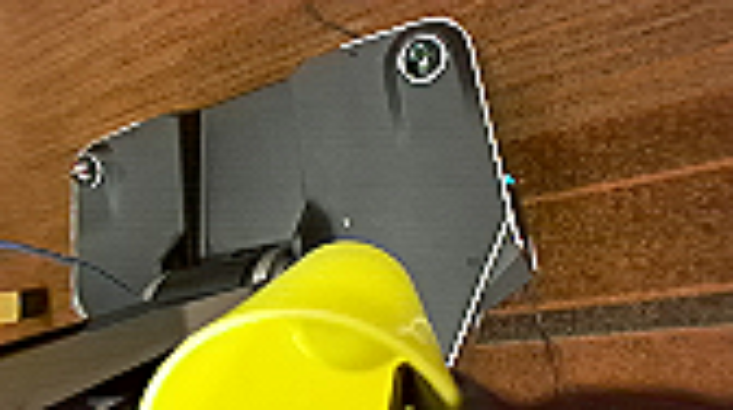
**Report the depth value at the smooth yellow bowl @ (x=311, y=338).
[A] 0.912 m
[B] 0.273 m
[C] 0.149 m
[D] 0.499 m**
[C] 0.149 m

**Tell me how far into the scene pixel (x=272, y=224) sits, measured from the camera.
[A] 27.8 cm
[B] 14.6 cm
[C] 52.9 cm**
[C] 52.9 cm

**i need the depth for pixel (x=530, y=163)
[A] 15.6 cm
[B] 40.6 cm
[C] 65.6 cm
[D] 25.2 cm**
[C] 65.6 cm

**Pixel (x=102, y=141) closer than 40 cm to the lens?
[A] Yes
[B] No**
[B] No

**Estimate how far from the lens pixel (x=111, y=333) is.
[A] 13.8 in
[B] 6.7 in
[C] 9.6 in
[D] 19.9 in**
[C] 9.6 in

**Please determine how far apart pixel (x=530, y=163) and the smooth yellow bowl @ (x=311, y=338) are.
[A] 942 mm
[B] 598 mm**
[B] 598 mm

